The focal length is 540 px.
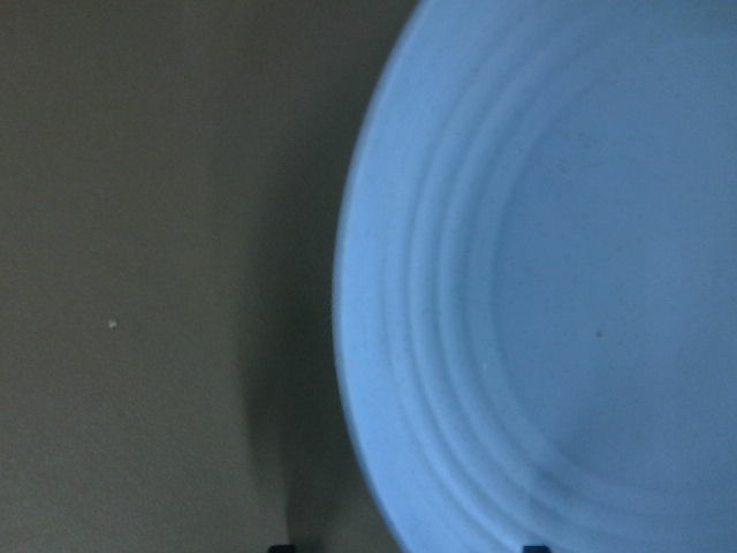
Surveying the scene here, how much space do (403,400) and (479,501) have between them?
0.131ft

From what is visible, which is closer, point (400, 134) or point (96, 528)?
point (400, 134)

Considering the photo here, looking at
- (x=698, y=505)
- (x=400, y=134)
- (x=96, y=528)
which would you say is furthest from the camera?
(x=698, y=505)

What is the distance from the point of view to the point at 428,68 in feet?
0.399

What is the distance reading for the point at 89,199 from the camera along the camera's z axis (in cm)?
13.4

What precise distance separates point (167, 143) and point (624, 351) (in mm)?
139

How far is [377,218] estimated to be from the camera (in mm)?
127

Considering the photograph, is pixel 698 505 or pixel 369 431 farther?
pixel 698 505

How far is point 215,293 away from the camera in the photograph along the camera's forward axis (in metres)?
0.141

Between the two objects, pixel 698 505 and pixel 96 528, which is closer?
pixel 96 528

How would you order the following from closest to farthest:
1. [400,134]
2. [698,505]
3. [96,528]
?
[400,134], [96,528], [698,505]

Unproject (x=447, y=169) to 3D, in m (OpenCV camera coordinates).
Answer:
(0.020, -0.028, 0.137)

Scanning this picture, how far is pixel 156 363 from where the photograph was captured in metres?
0.142

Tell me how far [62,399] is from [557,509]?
143 millimetres

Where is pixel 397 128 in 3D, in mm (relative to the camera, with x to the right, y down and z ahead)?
(7, -35, 122)

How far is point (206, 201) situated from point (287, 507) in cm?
8.8

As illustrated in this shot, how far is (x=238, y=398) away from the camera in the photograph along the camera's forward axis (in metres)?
0.146

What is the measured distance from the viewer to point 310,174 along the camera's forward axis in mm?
140

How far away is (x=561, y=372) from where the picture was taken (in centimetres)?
15.4

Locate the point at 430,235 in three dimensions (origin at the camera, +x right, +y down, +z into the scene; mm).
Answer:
(16, -11, 139)

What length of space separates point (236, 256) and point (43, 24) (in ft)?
0.232

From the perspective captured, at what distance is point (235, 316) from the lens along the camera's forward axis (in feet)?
0.468

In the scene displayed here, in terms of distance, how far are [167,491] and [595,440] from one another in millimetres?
124
